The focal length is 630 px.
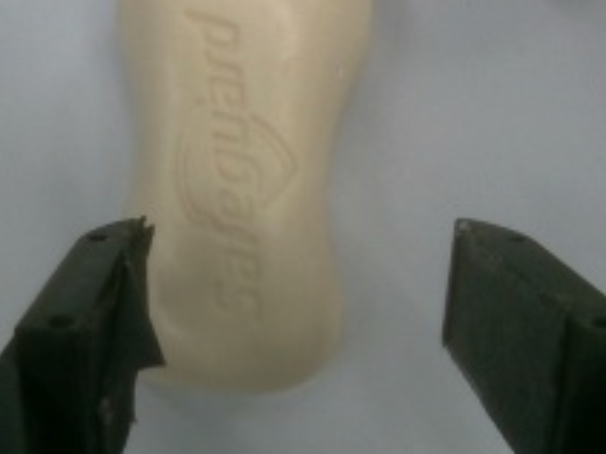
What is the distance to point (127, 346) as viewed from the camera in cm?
8.6

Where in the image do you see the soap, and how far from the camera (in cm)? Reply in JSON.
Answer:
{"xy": [245, 156], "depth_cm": 12.5}

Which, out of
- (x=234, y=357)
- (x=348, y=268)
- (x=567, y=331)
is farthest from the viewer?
(x=348, y=268)

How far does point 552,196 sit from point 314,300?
0.065 meters

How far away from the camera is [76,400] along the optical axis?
67 millimetres

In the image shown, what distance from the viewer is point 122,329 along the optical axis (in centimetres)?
8.4

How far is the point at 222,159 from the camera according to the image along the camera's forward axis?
125 millimetres

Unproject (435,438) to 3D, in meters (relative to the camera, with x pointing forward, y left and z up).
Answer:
(0.161, -0.033, -0.053)

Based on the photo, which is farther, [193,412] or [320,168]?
[193,412]

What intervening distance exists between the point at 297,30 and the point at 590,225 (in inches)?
3.38

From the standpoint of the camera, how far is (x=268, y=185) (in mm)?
126

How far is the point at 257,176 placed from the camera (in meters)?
0.125

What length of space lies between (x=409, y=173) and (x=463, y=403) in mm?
59

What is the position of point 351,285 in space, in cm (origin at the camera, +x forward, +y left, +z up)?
(15.3, -1.1, -1.4)

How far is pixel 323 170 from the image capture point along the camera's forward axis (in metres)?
0.132

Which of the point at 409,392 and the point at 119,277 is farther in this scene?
the point at 409,392

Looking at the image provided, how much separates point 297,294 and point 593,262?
76mm

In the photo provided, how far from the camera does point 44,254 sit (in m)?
0.145
